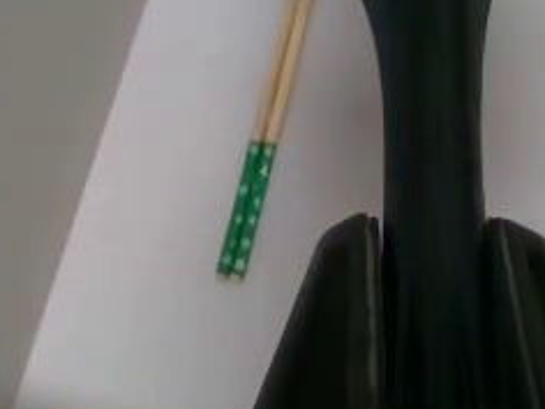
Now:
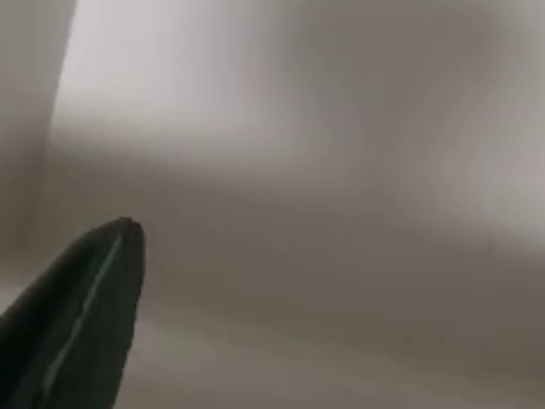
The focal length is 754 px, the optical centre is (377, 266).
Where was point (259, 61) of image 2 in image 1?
[210, 353]
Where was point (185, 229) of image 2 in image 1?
out of view
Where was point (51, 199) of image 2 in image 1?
out of view
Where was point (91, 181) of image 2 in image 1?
out of view
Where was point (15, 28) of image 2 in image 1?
out of view
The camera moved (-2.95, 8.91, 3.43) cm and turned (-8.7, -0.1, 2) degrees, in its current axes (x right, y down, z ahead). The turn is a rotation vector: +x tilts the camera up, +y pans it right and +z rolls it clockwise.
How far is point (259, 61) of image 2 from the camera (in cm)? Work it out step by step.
Same point in image 1: (210, 353)
Lens distortion: small
Without the rotation = (210, 353) rotated by (8.7, 0.1, -2) degrees = (214, 244)
Disparity in y = 244 - 61 = 183 px
Pixels from centre = 244 - 266 = -22 px
Depth = (focal length × move down - pixels from centre × move ahead) / disparity = (754 × 8.91 - (-22) × 3.43) / 183 = (6718.14 - (-75.46)) / 183 = 6793.6 / 183 = 37.1 cm
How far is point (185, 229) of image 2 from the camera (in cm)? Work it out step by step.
Same point in image 1: out of view, so can't triangulate
Depth by eye ≈ 36.5 cm
